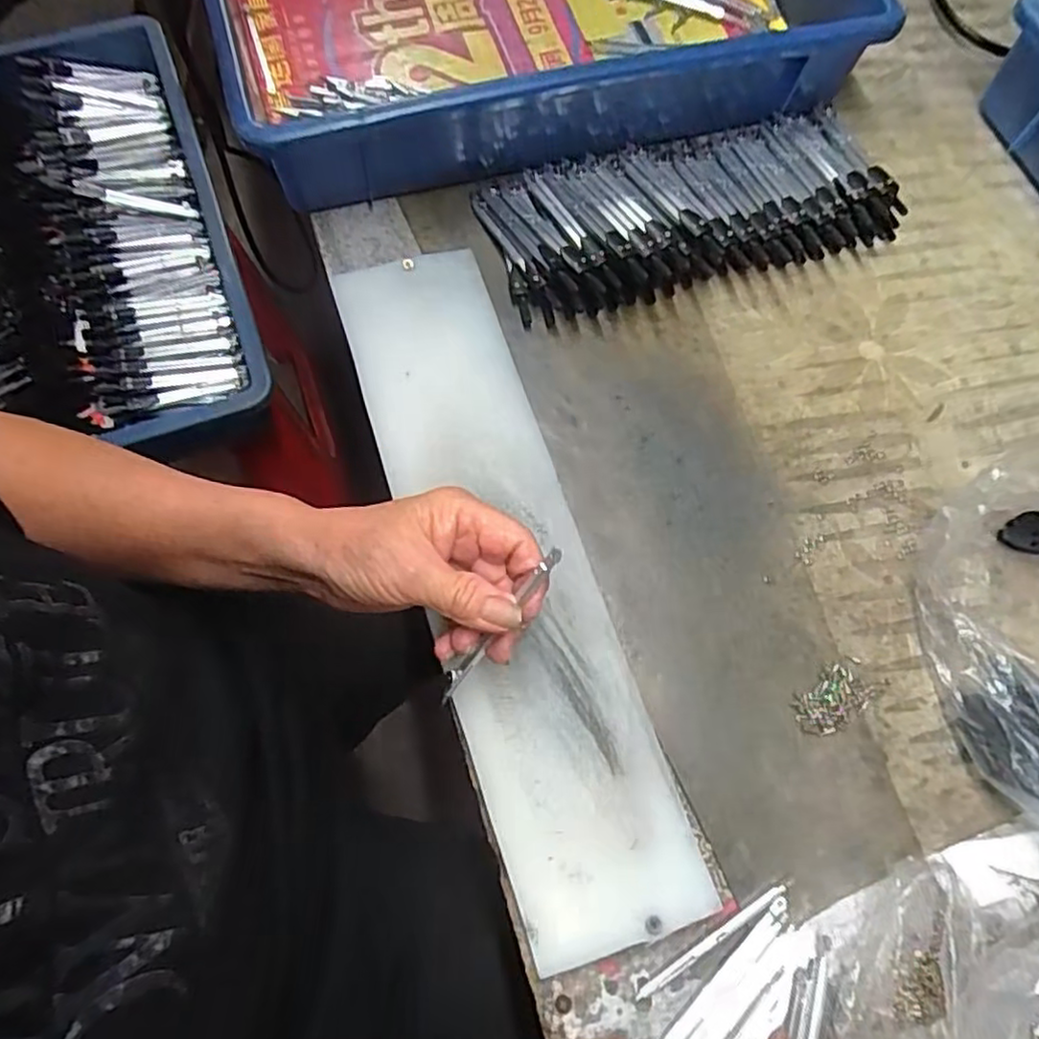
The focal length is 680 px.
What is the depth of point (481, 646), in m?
0.309
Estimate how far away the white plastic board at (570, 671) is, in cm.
37.6
